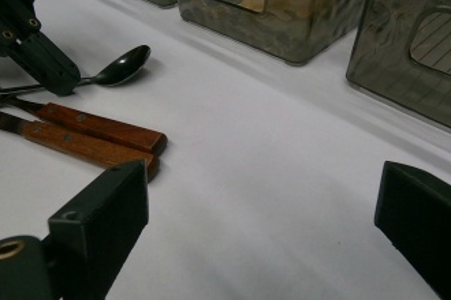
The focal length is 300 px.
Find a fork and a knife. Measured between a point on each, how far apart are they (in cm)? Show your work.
Fork: pixel (126, 135), depth ≈ 17.5 cm
Knife: pixel (92, 149), depth ≈ 17.0 cm
Difference in the image plane ≈ 2.0 cm
Depth difference = 17.5 - 17.0 = 0.5 cm
Straight-line distance = √(difference in the image plane² + depth difference²) = √(2.0² + 0.5²) = 2.1 cm
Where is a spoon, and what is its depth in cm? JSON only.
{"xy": [126, 66], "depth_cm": 22.3}
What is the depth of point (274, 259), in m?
0.130
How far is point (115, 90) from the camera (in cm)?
22.5
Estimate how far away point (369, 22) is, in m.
0.172
